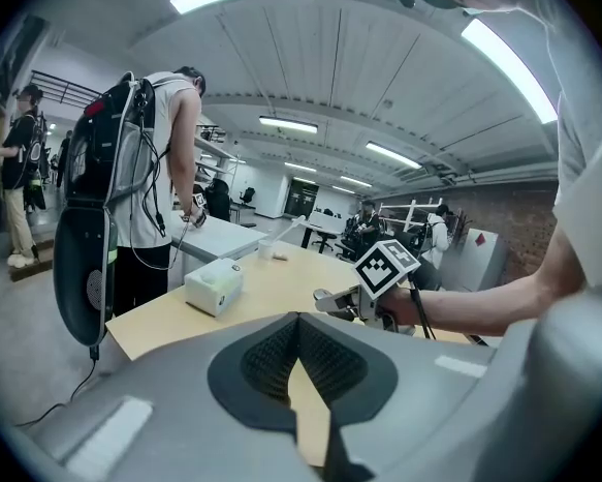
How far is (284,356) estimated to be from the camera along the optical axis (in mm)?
87

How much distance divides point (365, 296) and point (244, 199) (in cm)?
509.7

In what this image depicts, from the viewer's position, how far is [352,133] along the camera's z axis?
279.3cm

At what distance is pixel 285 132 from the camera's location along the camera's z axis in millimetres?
3434

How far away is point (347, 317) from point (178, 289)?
16.45 inches

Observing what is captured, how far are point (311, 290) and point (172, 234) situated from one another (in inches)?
27.33

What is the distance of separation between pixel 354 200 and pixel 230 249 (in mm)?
4485

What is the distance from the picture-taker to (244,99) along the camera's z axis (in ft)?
7.124

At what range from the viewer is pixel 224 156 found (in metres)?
3.292

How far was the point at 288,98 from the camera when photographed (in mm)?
2127

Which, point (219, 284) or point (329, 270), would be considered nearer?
point (219, 284)

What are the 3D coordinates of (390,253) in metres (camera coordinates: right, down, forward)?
(0.134, 0.019, 0.215)

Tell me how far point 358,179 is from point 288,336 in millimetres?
4913

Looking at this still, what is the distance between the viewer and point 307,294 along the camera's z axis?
1.708 ft

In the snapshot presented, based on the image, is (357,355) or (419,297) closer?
(357,355)

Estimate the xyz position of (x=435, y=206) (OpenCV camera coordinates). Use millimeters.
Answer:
(2667, -677, 2530)

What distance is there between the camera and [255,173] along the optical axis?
4603 mm

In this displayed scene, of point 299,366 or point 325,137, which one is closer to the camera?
point 299,366

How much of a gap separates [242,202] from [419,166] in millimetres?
4816

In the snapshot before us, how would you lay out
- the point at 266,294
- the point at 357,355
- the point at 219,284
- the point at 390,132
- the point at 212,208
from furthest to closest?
the point at 390,132
the point at 212,208
the point at 266,294
the point at 219,284
the point at 357,355

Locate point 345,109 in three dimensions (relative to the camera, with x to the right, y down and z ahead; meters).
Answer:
(0.763, -2.204, 2.107)

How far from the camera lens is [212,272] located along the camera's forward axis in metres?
0.313

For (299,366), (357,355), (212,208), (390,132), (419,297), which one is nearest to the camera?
(357,355)
